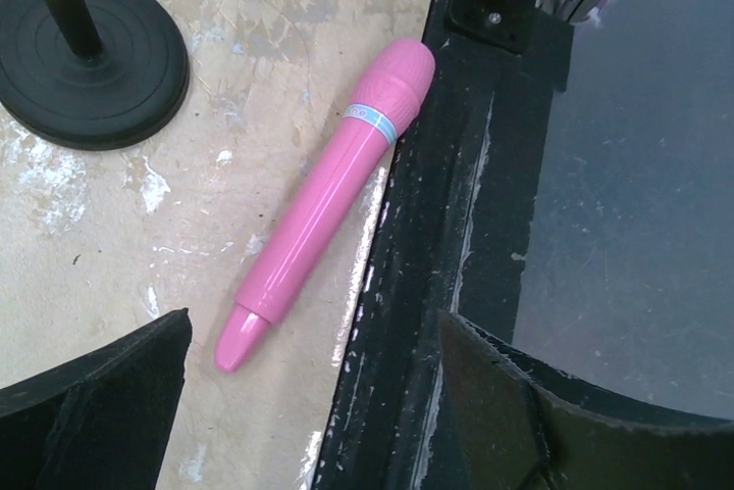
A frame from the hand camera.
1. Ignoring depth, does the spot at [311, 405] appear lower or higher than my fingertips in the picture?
In the picture, the spot at [311, 405] appears lower than the fingertips.
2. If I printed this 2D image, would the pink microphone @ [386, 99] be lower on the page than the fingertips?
No.
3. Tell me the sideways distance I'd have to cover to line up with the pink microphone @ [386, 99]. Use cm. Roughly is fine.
About 4 cm to the right, I think.
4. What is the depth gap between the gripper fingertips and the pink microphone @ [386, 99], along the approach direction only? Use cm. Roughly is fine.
Approx. 16 cm.
